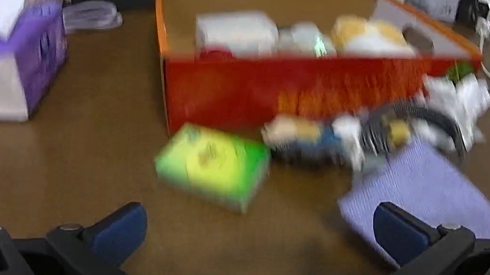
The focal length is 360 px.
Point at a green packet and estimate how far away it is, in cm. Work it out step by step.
Position in the image: (214, 165)
Endpoints: (166, 144), (262, 182)
Size in pixels = √((262 − 166)² + (182 − 144)²) = 103 px
True size ≈ 7.2 cm
Distance from the camera = focal length × true size ÷ size in pixels = 360 × 7.2 ÷ 103 = 25.2 cm
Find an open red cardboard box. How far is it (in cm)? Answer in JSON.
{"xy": [310, 88], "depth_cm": 28.8}
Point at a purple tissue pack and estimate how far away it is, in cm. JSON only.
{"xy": [6, 65], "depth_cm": 24.8}
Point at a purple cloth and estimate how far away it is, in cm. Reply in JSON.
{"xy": [425, 194], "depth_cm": 21.2}
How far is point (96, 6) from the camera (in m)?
0.500
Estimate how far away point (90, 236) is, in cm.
9.7
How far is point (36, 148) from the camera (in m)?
0.254
